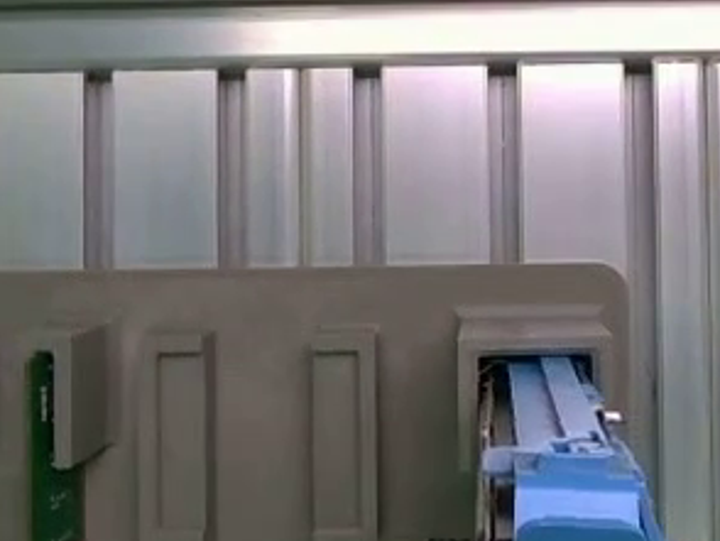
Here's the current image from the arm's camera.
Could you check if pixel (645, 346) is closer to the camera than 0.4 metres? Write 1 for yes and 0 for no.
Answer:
1
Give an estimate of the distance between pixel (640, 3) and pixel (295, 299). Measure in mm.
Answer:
Roughly 131 millimetres in a straight line.
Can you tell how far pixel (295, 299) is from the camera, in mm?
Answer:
281 millimetres or so.
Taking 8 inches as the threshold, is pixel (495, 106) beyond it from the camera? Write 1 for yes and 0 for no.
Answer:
1
